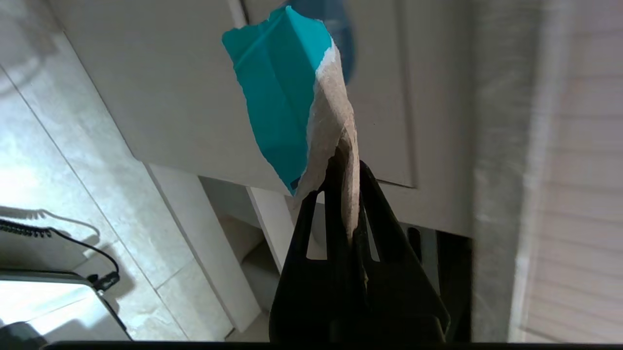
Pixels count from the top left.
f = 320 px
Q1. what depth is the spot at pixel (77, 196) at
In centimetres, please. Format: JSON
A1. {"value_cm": 72.4}

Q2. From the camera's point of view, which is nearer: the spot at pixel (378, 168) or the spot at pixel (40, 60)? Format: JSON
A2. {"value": "spot at pixel (378, 168)"}

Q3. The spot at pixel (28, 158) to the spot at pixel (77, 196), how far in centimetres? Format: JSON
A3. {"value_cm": 12.1}

